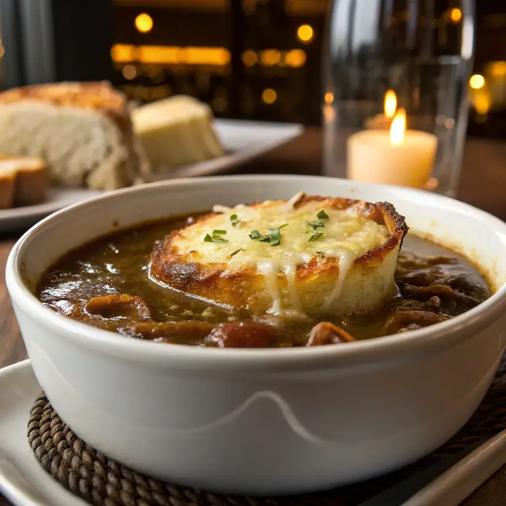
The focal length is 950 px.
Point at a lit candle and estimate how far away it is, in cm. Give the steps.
Position in the image: (392, 155)
Edge pixels: (348, 156), (435, 154)
Span in pixels = √((435 - 348)² + (156 - 154)²) = 87 px
Physical span ≈ 4.8 cm
Distance from the camera = focal length · physical span / span in pixels = 950 · 4.8 / 87 = 52.4 cm
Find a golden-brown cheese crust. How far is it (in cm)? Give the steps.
Position in the image: (249, 275)
Edge pixels: (158, 281), (407, 229)
Span in pixels = √((407 - 158)² + (281 - 229)²) = 254 px
Physical span ≈ 7.2 cm
Distance from the camera = focal length · physical span / span in pixels = 950 · 7.2 / 254 = 26.9 cm
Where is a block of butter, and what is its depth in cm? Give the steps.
Position in the image: (176, 131)
Edge pixels: (132, 121), (219, 143)
Span in pixels = √((219 - 132)² + (143 - 121)²) = 90 px
Physical span ≈ 5.7 cm
Distance from the camera = focal length · physical span / span in pixels = 950 · 5.7 / 90 = 60.2 cm
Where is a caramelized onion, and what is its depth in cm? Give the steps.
Position in the image: (328, 335)
Edge pixels: (309, 335), (352, 336)
Span in pixels = √((352 - 309)² + (336 - 335)²) = 43 px
Physical span ≈ 1.0 cm
Distance from the camera = focal length · physical span / span in pixels = 950 · 1.0 / 43 = 22.1 cm
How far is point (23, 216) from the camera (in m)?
0.423
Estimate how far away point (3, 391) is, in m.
0.255
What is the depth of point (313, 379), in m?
0.201
